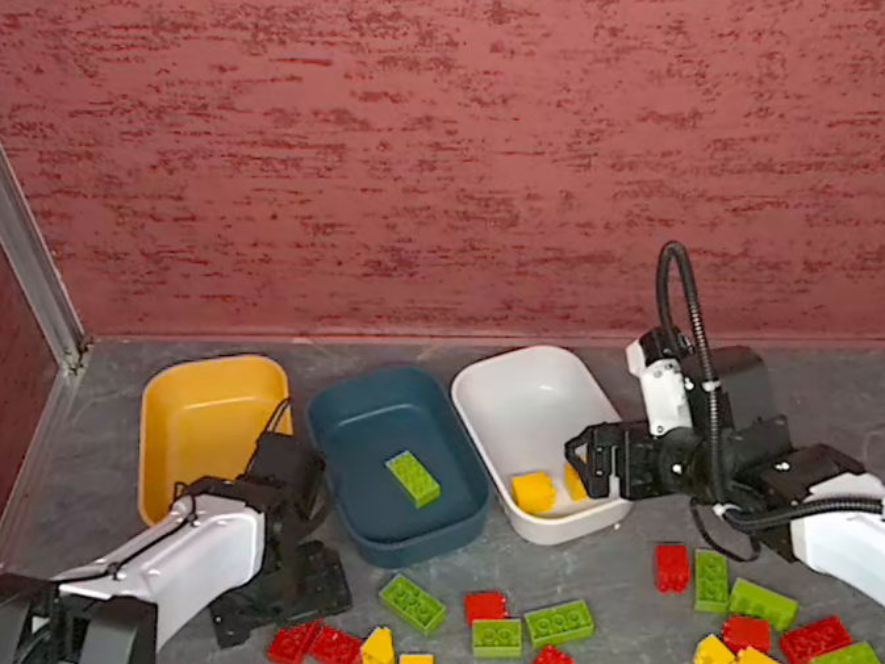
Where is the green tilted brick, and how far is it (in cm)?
(401, 593), 98.5 cm
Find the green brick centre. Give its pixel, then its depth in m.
(571, 621), 0.965 m
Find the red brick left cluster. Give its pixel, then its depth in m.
(337, 652), 0.946 m
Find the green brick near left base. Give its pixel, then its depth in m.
(422, 489), 1.073 m
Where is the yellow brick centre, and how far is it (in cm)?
(533, 492), 105.6 cm
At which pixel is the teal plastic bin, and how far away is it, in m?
(362, 421), 1.144 m
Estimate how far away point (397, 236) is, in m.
1.14
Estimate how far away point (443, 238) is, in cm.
114.0
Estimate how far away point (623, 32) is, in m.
0.94
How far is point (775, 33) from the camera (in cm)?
94.3
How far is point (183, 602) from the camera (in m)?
0.60
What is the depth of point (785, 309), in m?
1.24
